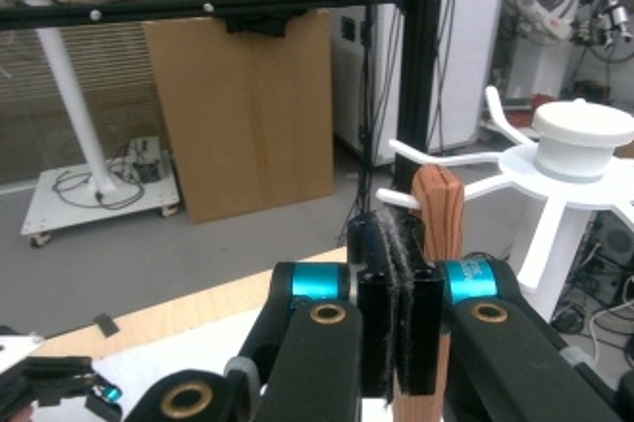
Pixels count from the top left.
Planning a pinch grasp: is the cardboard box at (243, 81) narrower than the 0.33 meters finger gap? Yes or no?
no
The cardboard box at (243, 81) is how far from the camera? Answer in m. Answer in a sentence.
It's roughly 1.71 meters from the lens.
